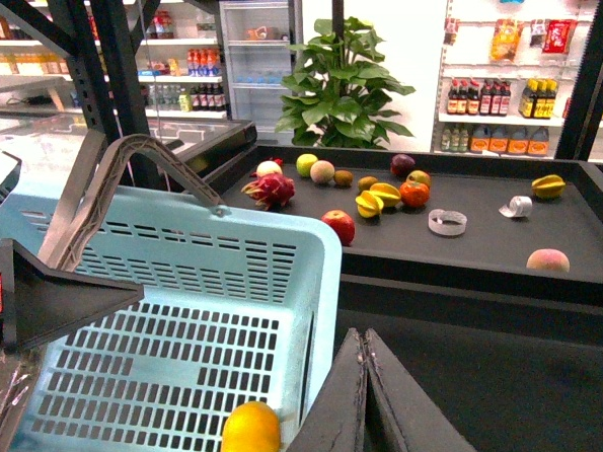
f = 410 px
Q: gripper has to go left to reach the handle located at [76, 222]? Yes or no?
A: Yes
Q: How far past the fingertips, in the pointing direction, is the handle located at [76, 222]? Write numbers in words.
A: Eighteen centimetres
